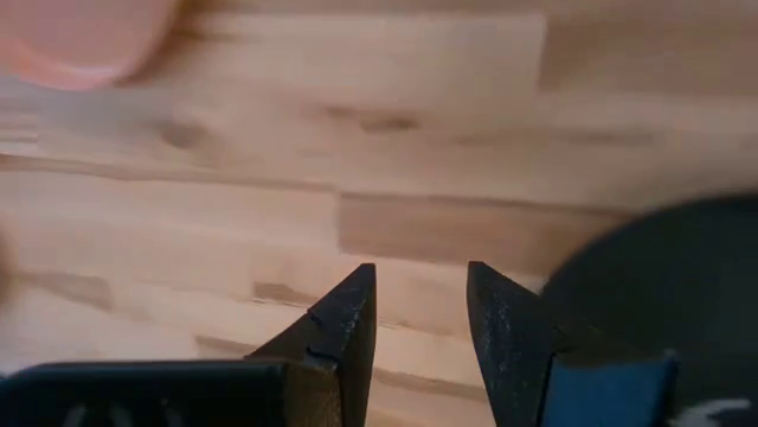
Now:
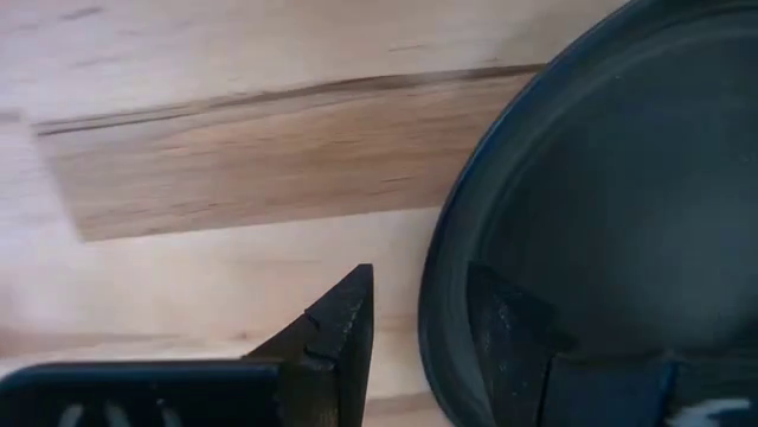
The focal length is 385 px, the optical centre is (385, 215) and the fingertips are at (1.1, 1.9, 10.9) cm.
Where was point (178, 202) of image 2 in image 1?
[388, 241]
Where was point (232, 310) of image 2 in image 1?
[403, 305]
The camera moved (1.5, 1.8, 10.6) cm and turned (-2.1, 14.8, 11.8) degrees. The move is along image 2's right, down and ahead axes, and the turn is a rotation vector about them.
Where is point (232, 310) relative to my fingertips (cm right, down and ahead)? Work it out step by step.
Match in image 1: (403, 305)
Lens distortion: small
With the camera's turn undone = (403, 305) rotated by (2.1, -14.8, -11.8) degrees = (320, 296)
Disparity in x = 320 - 232 = 88 px
Pixels from centre = 320 - 385 = -65 px
Depth = (focal length * move right - pixels from centre * move ahead) / disparity = (385 * 1.5 - (-65) * 10.6) / 88 = (577.5 - (-689)) / 88 = 1266.5 / 88 = 14.4 cm
Right of the camera = (x - centre x) * depth / focal length = (232 - 385) * 14.4 / 385 = -5.7 cm
Down from the camera = (y - centre y) * depth / focal length = (310 - 215) * 14.4 / 385 = 3.6 cm
Offset = (right, down, depth) - fingertips = (-5.7, 3.6, 14.4) - (1.1, 1.9, 10.9) = (-6.8, 1.7, 3.5) cm
Is that point where the fingertips would close? no
